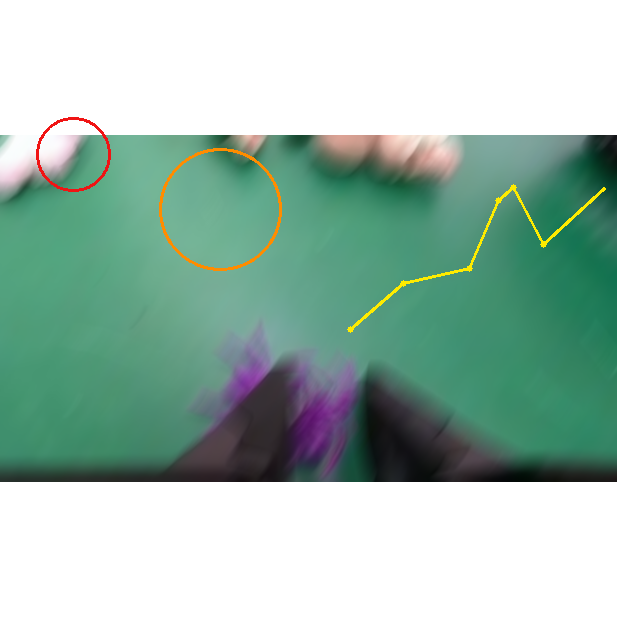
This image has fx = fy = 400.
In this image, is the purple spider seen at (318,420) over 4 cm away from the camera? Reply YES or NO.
YES
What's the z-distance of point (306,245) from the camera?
13.8 cm
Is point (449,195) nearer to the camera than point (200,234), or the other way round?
point (200,234)
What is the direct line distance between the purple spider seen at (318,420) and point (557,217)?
12.7 cm
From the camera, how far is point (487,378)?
12.6 cm
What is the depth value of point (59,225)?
12.7 cm
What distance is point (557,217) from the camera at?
16.2 cm
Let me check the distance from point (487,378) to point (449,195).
7.3 cm
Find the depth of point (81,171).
13.8 cm
